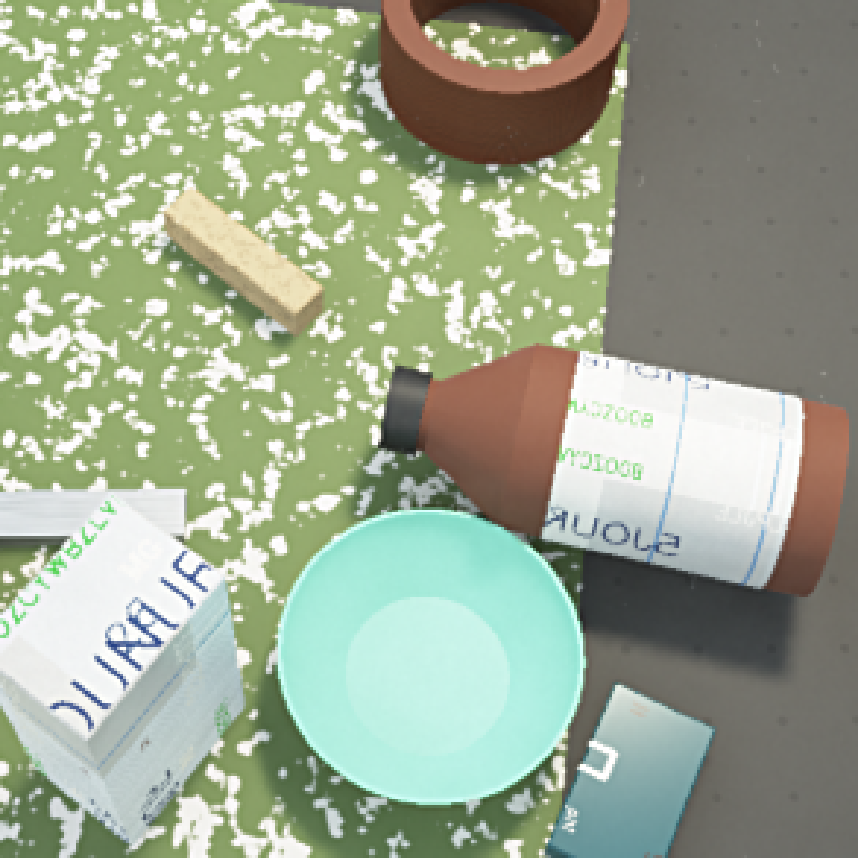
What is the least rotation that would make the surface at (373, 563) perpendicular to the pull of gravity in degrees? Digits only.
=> 46
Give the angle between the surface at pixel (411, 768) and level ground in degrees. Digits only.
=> 41
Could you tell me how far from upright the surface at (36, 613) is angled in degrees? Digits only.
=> 90
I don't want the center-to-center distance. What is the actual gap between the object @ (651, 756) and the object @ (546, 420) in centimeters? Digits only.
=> 4.2
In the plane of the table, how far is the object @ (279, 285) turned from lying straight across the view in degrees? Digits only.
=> 40
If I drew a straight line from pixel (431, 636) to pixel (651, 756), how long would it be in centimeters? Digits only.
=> 8.2
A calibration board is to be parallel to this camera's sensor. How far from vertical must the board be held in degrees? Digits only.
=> 63
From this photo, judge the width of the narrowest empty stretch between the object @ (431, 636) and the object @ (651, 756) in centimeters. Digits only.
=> 1.4
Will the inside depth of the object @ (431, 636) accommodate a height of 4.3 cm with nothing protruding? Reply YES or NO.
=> NO.
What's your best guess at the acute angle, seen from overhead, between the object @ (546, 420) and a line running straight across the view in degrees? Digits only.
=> 12
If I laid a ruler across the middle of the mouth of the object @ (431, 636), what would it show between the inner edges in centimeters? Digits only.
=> 9.7
